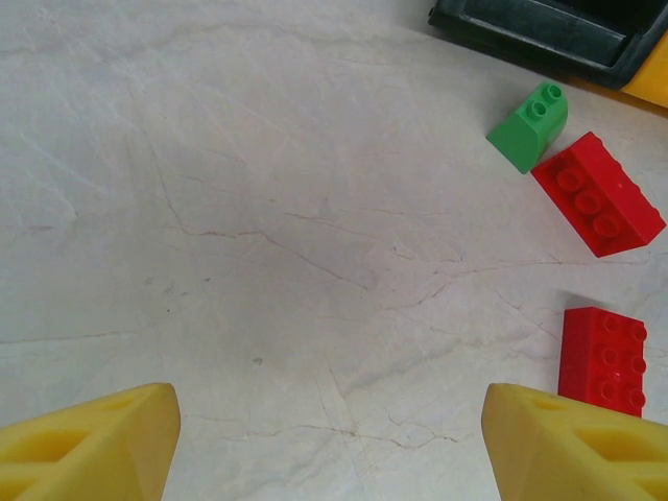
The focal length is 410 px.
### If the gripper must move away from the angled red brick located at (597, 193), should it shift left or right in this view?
Left

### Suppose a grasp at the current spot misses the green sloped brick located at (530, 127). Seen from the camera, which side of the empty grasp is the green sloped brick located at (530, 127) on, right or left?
Right

